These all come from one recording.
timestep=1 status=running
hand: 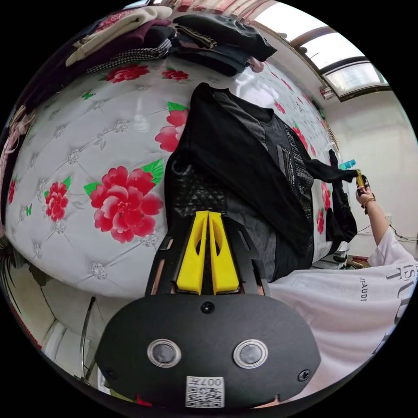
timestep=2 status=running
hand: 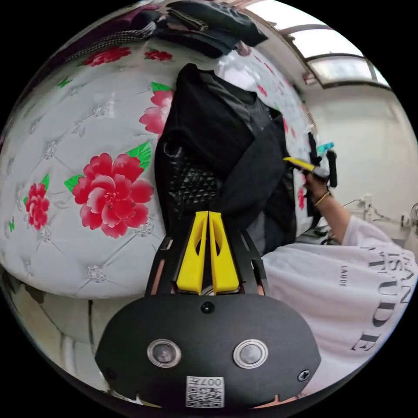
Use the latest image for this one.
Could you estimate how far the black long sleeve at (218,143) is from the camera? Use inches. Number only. 7.5
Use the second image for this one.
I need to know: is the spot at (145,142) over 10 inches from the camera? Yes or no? No
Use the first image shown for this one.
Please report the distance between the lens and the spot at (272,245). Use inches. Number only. 9.6
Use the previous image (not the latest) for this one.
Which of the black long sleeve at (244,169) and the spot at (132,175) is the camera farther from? black long sleeve at (244,169)
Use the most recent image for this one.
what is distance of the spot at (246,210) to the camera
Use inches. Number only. 9.2
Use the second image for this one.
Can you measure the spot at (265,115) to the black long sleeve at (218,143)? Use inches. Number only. 11.2
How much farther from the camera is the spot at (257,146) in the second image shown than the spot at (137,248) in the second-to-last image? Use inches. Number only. 3.8
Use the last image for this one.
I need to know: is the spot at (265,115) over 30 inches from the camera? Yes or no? No
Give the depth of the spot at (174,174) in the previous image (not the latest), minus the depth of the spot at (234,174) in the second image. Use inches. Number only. -2.4
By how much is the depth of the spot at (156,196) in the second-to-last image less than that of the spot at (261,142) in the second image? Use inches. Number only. 3.7
